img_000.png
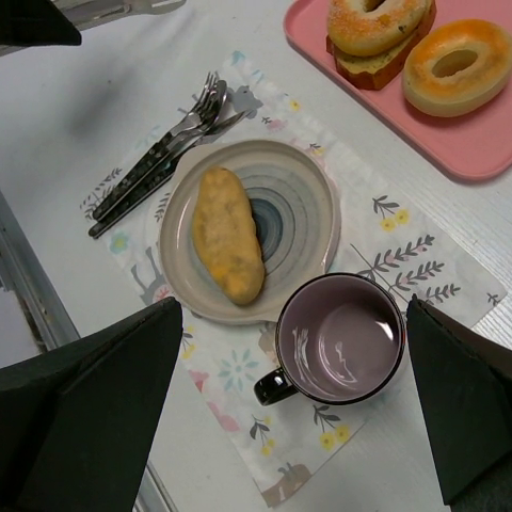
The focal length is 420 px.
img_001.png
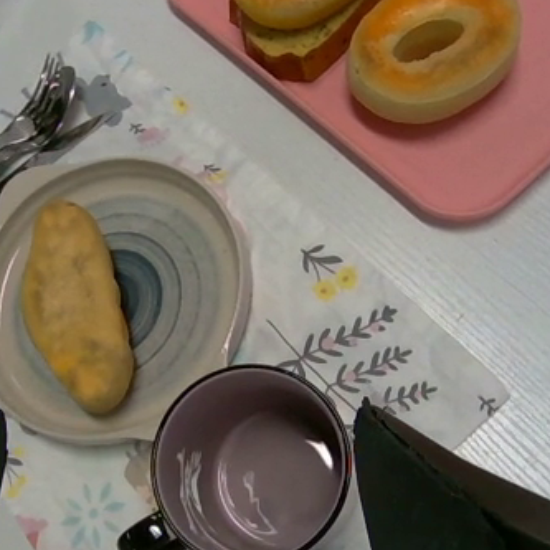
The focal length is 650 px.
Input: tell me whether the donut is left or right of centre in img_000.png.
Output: Right
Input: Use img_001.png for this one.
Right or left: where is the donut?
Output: Right
